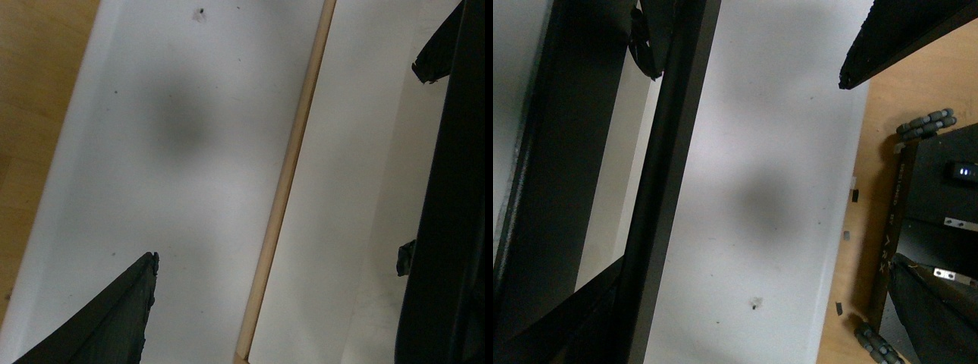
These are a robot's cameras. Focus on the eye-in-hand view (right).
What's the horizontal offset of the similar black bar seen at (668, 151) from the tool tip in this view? Left 25 mm
